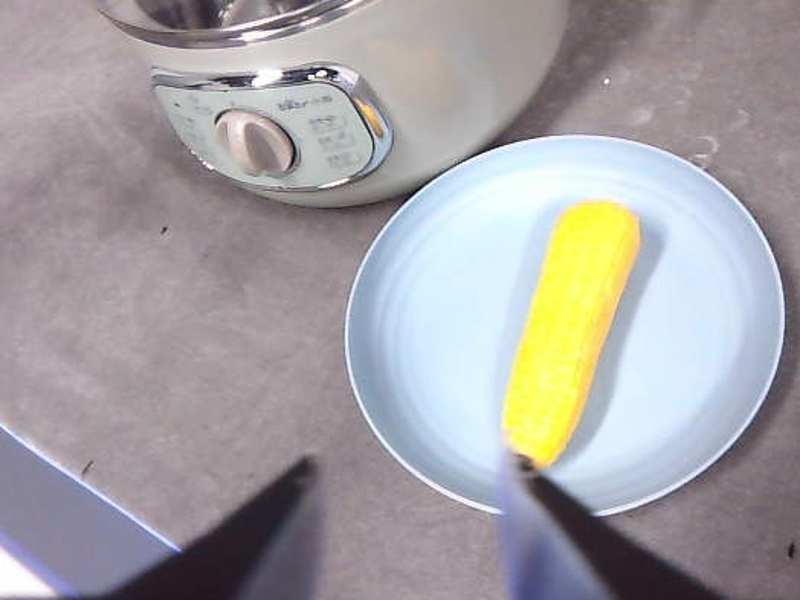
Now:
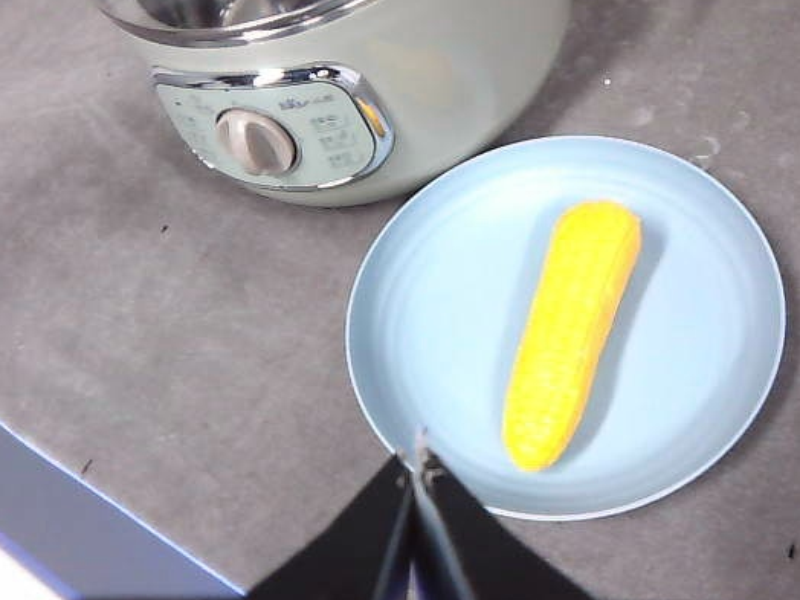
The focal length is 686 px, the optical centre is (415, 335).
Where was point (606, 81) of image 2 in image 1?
[605, 81]
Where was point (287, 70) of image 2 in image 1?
[286, 71]
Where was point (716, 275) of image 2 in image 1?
[716, 274]
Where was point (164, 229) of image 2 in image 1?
[163, 230]
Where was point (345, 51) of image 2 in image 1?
[344, 51]
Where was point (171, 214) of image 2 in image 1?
[171, 215]
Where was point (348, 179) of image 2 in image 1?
[347, 179]
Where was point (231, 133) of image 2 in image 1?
[230, 134]
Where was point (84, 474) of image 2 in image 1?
[84, 475]
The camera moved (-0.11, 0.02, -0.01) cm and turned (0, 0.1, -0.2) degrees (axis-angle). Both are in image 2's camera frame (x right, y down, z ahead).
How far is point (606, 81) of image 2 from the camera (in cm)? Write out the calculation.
Same point in image 1: (605, 81)
Lens distortion: small
Corrected for the turn = (605, 81) rotated by (0, -0.1, 0.2) degrees = (605, 82)
Disparity in x = 605 - 606 = -1 px, too small to triangulate
Depth by eye ~ 40.4 cm
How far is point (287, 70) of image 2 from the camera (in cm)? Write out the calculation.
Same point in image 1: (286, 71)
Lens distortion: small
Corrected for the turn = (286, 71) rotated by (0, -0.1, 0.2) degrees = (286, 70)
Disparity in x = 286 - 287 = -1 px, too small to triangulate
Depth by eye ~ 30.4 cm
